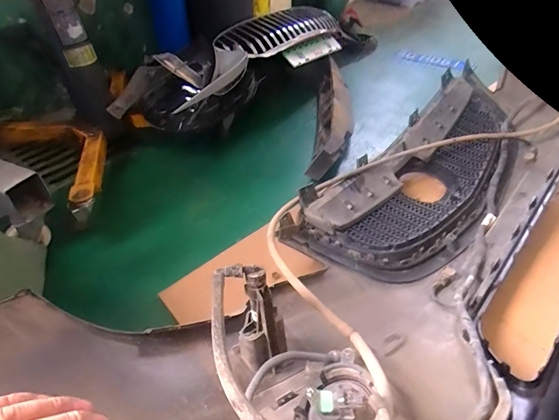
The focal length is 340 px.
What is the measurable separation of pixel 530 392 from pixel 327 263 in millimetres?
397

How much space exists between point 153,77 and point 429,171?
97.2cm

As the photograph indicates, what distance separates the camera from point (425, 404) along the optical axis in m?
0.53

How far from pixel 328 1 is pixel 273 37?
2.849ft

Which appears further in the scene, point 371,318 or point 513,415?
point 371,318

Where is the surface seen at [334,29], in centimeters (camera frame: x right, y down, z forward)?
(27.9, -91.2, 171.7)

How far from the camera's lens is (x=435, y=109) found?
1091mm

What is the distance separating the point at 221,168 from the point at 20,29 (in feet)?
2.94

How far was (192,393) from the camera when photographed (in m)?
0.47

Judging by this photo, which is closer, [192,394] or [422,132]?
[192,394]

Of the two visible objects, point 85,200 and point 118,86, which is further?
point 118,86

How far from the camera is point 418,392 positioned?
542 millimetres

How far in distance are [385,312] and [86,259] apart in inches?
29.35

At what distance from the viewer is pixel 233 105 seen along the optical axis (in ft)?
3.87

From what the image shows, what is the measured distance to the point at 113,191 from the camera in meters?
1.19

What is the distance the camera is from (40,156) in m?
1.22

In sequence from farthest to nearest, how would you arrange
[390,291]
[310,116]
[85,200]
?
[310,116] > [85,200] > [390,291]

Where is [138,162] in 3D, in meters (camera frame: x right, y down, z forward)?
(-0.506, -0.172, 1.215)

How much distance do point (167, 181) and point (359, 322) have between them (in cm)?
83.7

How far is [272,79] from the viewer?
4.225 ft

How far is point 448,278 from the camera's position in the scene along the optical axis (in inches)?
29.80

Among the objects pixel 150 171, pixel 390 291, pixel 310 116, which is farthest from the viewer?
pixel 310 116

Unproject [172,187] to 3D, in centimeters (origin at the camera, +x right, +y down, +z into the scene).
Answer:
(-37.7, -7.9, 119.0)
